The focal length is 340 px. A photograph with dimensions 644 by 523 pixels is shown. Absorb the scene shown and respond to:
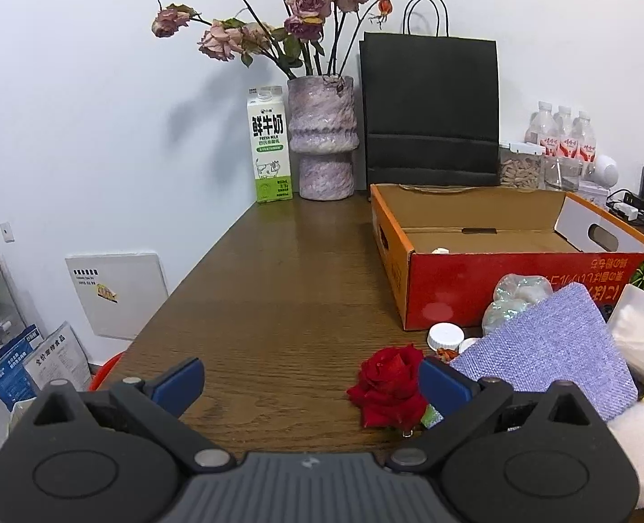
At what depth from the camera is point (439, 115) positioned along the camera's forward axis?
1.791 ft

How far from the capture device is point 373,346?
10.20 inches

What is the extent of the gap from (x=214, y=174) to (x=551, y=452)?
0.81 meters

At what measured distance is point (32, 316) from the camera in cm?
110.1

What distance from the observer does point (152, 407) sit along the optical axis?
0.07m

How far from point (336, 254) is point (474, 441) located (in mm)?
364

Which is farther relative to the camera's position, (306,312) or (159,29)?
(159,29)

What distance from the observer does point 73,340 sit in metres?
1.08

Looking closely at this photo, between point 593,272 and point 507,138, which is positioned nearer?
point 593,272

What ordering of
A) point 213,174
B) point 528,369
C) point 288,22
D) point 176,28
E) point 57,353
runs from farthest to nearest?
1. point 57,353
2. point 213,174
3. point 176,28
4. point 288,22
5. point 528,369

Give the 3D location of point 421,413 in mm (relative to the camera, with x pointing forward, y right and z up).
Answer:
(173, 58, -87)

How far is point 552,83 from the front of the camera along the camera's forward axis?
557mm

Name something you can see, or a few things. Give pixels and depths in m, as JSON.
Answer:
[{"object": "black paper bag", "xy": [432, 111], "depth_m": 0.545}, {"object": "white-capped jar", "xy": [445, 336], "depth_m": 0.243}, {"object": "milk carton", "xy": [270, 145], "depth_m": 0.618}, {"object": "open red cardboard box", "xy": [464, 281], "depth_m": 0.243}]

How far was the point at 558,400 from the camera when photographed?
7.3 centimetres

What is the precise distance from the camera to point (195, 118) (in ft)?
2.30

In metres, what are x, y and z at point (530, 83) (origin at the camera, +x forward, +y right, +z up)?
(0.570, 0.470, 0.405)

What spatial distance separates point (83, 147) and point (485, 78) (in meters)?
1.01

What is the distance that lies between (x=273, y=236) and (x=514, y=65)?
643mm
